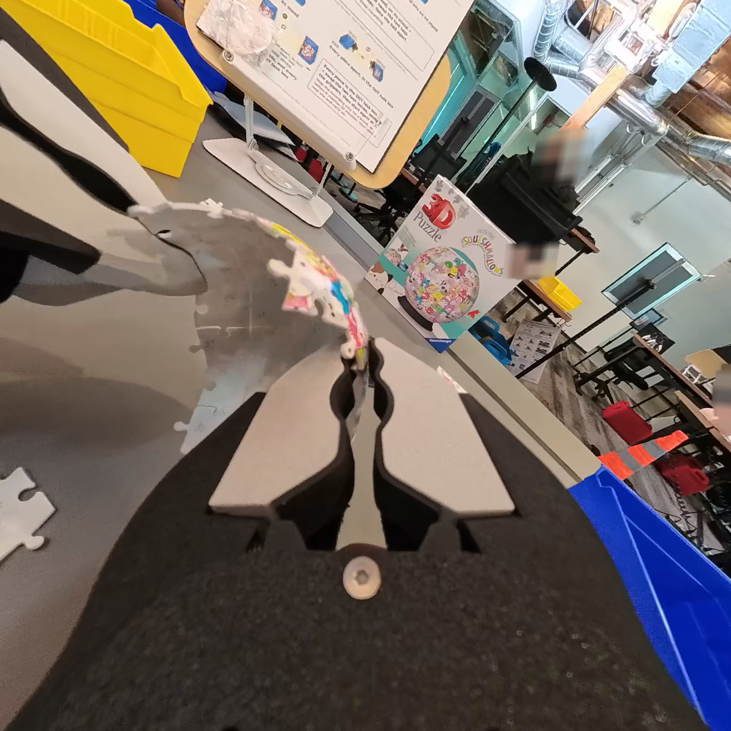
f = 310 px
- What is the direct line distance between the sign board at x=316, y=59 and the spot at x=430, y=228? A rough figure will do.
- 11 inches
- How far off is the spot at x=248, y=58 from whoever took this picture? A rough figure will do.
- 16 inches
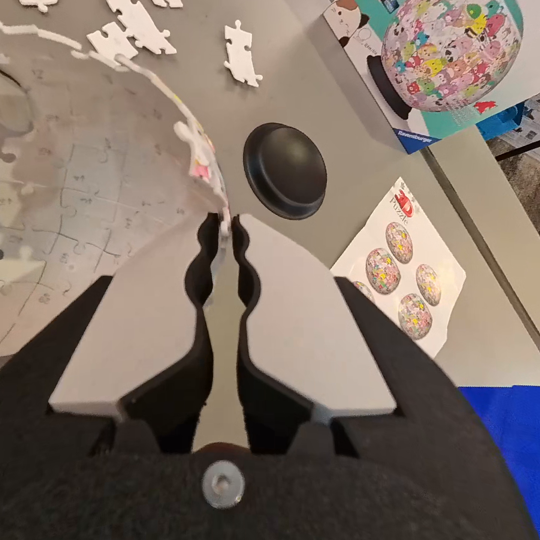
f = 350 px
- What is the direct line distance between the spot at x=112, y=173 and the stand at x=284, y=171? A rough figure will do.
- 6 inches
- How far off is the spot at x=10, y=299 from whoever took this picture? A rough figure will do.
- 6 inches
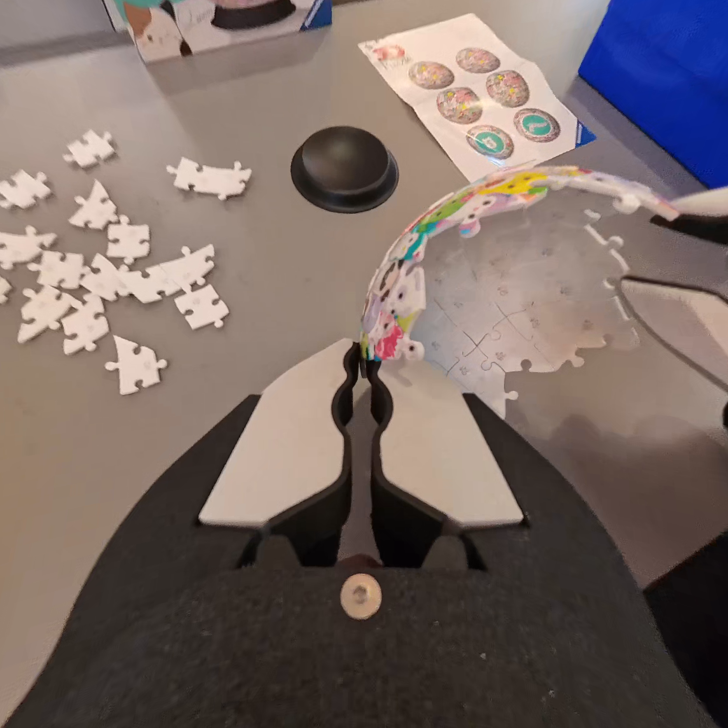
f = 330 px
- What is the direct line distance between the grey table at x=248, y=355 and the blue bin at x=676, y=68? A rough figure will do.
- 17 inches
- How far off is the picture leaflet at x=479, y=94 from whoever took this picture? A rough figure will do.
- 13 inches
